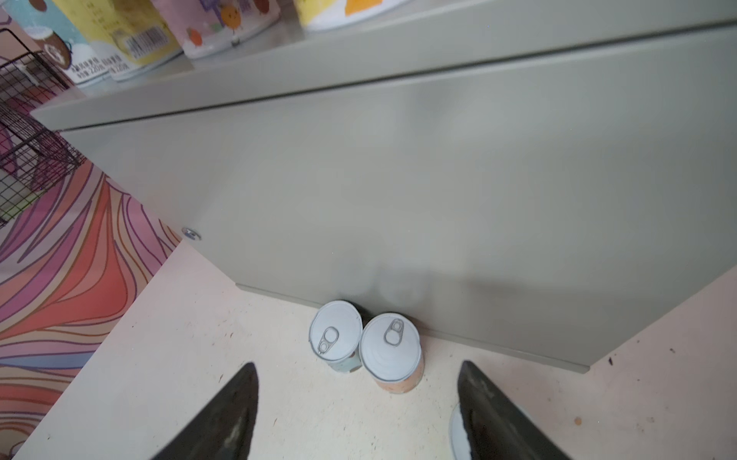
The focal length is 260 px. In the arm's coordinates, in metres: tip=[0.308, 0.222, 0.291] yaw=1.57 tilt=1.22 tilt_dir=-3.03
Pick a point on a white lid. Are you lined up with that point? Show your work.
White lid: at (390, 339)
Where the gripper would land if it went straight down: (420, 446)
Gap right in the image ≈ -0.014 m
Gap up in the image ≈ 0.093 m
Image right, in the arm's axes = (cos(yaw), sin(yaw)) = (cos(1.57), sin(1.57)) = (0.001, 1.000)
Image up, in the arm's axes = (-sin(yaw), cos(yaw)) = (-1.000, 0.001)
Move = gap right · image right + gap up · image up = -0.014 · (0.001, 1.000) + 0.093 · (-1.000, 0.001) = (-0.093, -0.014) m
New position = tip + move = (0.308, 0.222) + (-0.093, -0.014) = (0.215, 0.208) m
Length of the move = √((-0.093)² + (-0.014)²) = 0.094 m
Lined up (within 0.02 m)? 0.094 ≥ 0.02, so no
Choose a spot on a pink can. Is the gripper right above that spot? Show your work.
Pink can: at (208, 24)
Where the gripper would land if it went straight down: (420, 446)
Gap right in the image ≈ -0.064 m
Gap up in the image ≈ 0.167 m
Image right, in the arm's axes = (cos(yaw), sin(yaw)) = (cos(1.57), sin(1.57)) = (0.001, 1.000)
Image up, in the arm's axes = (-sin(yaw), cos(yaw)) = (-1.000, 0.001)
Move = gap right · image right + gap up · image up = -0.064 · (0.001, 1.000) + 0.167 · (-1.000, 0.001) = (-0.167, -0.064) m
New position = tip + move = (0.308, 0.222) + (-0.167, -0.064) = (0.141, 0.158) m
Length of the move = √((-0.167)² + (-0.064)²) = 0.179 m
Lined up (within 0.02 m)? 0.179 ≥ 0.02, so no
